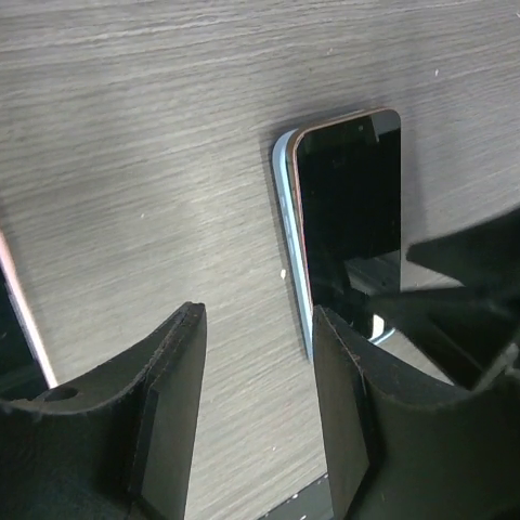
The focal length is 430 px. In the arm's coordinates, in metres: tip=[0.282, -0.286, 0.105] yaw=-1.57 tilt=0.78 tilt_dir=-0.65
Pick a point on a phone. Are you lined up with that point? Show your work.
Phone: at (337, 167)
Going straight down, the gripper lands at: (169, 255)
Gap right in the image ≈ 0.097 m
Gap up in the image ≈ 0.044 m
Image right, in the arm's axes = (cos(yaw), sin(yaw)) = (cos(-1.57), sin(-1.57)) = (0.001, -1.000)
Image up, in the arm's axes = (-sin(yaw), cos(yaw)) = (1.000, 0.001)
Move = gap right × image right + gap up × image up = 0.097 × (0.001, -1.000) + 0.044 × (1.000, 0.001) = (0.044, -0.097) m
Goal = tip + move = (0.282, -0.286) + (0.044, -0.097) = (0.326, -0.383) m
Length of the move = √(0.044² + (-0.097)²) = 0.107 m
Lined up (within 0.02 m)? 0.107 ≥ 0.02, so no
